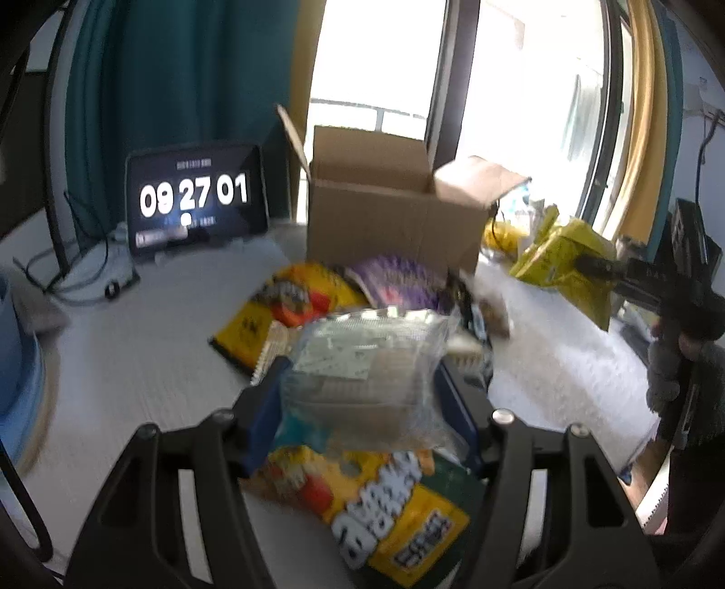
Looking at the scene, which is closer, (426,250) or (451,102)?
(426,250)

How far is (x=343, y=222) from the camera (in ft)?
1.149

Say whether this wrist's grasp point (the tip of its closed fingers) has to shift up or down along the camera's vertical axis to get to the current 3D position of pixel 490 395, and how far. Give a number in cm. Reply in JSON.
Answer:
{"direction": "down", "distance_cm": 7.9}

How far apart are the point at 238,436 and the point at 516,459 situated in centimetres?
7.8

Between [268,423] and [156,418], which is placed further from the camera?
[156,418]

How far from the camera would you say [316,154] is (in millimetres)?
516

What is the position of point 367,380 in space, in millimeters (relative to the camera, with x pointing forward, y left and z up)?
(98, -3, -32)

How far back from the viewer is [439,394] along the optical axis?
0.096m

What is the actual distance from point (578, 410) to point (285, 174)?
631 millimetres

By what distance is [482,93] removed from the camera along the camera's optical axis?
106.4 cm

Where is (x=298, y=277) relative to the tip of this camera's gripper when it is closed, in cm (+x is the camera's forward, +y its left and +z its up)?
(17.0, 6.6, 5.2)

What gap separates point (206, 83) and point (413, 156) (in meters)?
0.462

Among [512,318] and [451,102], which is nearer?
[512,318]

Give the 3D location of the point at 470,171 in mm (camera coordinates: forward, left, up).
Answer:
(494, -228, 249)

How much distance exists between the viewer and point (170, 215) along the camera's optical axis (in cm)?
36.0

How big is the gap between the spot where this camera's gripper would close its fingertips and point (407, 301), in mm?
181

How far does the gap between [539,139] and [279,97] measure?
5.277 ft

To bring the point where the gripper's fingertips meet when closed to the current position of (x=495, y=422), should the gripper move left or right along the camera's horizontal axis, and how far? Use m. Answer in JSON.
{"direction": "right", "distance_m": 0.041}

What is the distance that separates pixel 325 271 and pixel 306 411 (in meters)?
0.236

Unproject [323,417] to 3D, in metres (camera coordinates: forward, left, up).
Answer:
(0.100, 0.014, -0.049)

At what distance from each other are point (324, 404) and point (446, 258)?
345 mm

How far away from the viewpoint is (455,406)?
8.2cm

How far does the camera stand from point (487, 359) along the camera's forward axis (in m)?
0.242

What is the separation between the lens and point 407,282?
32.8 cm

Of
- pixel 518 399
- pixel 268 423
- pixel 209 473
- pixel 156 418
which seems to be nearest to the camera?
pixel 209 473

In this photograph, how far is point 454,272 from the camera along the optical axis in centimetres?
33.7

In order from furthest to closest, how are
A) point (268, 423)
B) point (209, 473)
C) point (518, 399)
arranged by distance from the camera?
point (518, 399)
point (268, 423)
point (209, 473)
